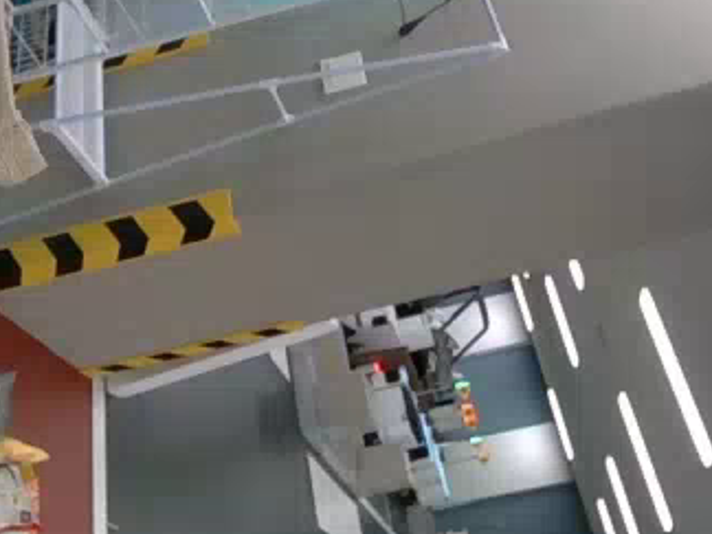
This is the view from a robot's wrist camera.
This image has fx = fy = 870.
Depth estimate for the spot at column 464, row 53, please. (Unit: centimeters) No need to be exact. about 207 centimeters
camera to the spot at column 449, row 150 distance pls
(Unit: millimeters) about 2217 millimeters
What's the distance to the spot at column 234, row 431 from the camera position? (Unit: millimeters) about 4835 millimeters
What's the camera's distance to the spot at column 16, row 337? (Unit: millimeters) about 2602 millimeters
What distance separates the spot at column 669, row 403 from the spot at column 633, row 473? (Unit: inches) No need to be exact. about 91 inches
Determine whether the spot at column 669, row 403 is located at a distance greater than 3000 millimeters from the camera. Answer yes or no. yes
